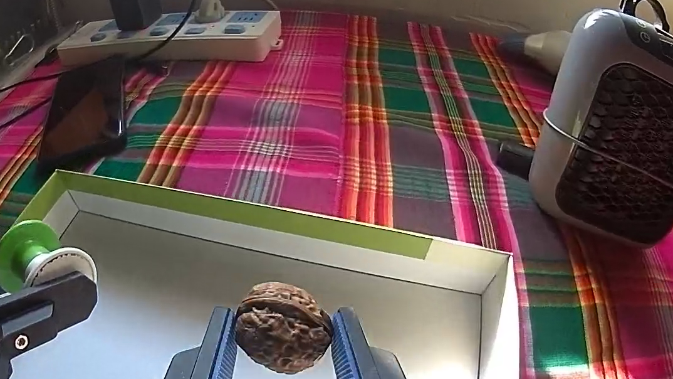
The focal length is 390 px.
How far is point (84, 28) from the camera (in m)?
0.392
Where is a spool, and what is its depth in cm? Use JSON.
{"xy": [30, 255], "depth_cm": 12.3}
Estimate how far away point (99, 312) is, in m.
0.177
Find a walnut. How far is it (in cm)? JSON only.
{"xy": [281, 326], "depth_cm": 10.6}
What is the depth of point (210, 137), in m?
0.260
